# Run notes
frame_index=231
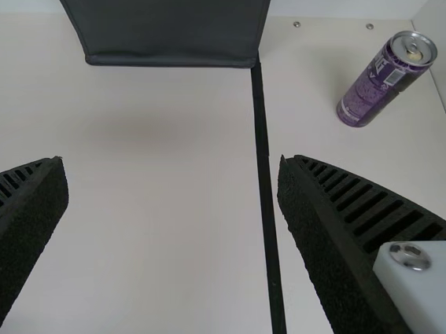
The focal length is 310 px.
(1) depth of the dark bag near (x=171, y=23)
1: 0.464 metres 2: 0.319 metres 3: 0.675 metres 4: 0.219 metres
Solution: 1
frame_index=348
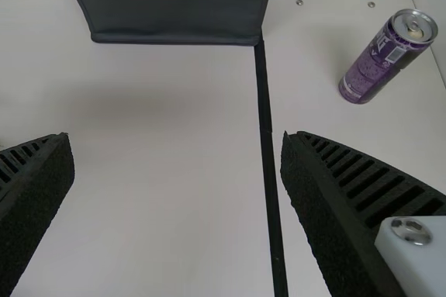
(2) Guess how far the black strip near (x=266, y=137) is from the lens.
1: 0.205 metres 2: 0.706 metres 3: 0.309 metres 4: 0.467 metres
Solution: 4
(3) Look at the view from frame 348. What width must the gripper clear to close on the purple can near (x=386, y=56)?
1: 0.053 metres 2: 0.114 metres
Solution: 1
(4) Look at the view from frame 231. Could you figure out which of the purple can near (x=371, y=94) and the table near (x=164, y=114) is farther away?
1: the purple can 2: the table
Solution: 2
